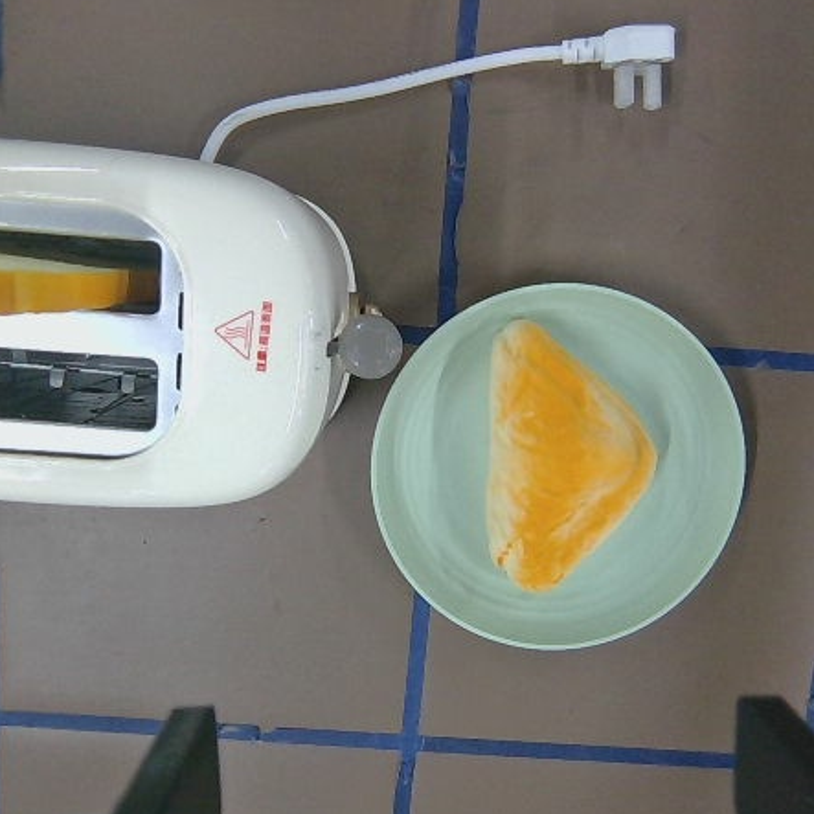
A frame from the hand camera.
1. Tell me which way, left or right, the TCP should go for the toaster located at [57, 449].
left
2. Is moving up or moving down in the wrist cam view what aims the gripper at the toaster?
up
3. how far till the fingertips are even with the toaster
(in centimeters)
16.0 cm
